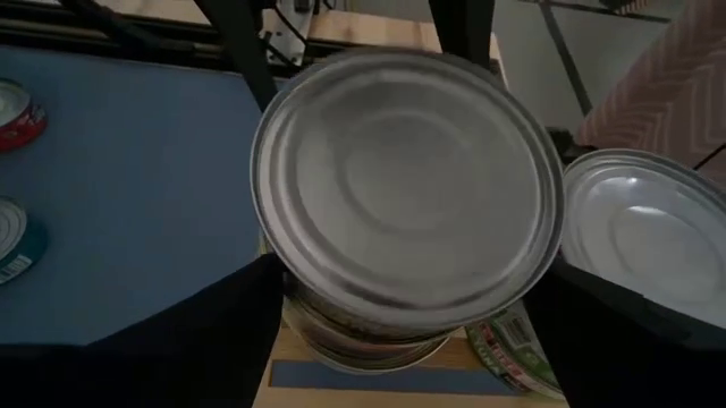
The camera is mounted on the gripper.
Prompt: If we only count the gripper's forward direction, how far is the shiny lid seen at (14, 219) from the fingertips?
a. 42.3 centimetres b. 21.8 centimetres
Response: b

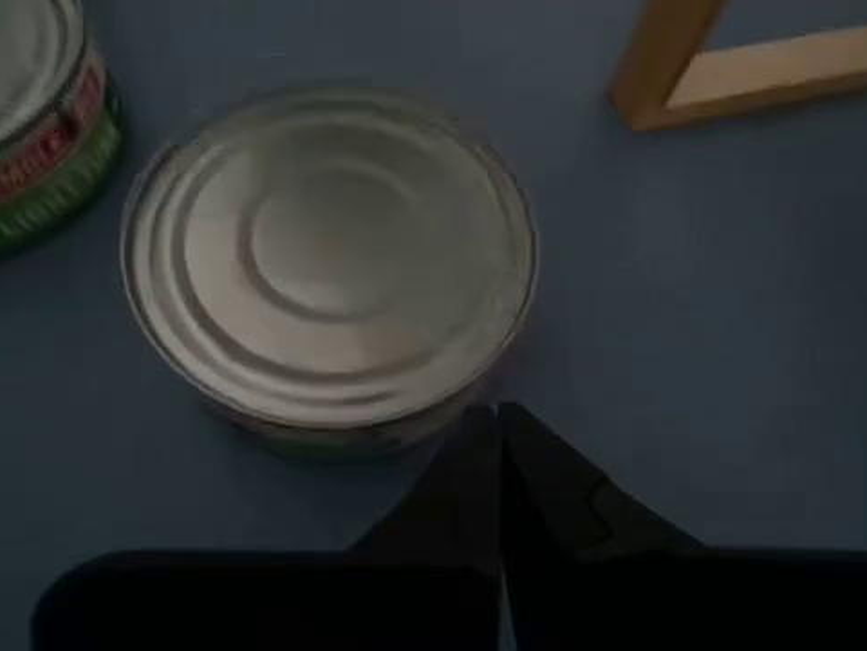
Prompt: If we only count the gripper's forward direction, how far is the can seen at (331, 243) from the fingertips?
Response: 1.8 centimetres

